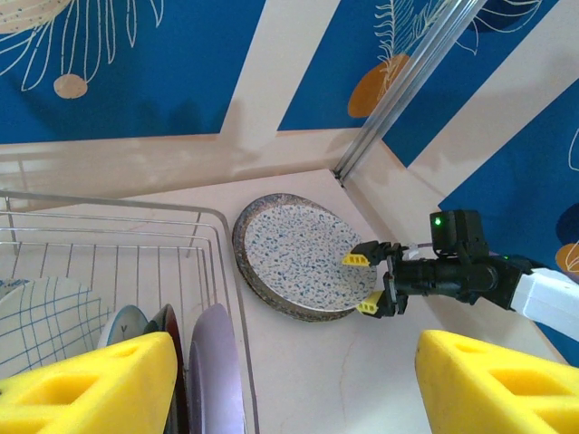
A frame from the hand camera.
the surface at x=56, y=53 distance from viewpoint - 15.4 in
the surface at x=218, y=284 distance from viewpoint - 22.9 in
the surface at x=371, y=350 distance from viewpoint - 24.8 in
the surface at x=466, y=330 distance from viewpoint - 30.5 in
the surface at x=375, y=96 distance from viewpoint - 30.4 in
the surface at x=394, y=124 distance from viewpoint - 32.3 in
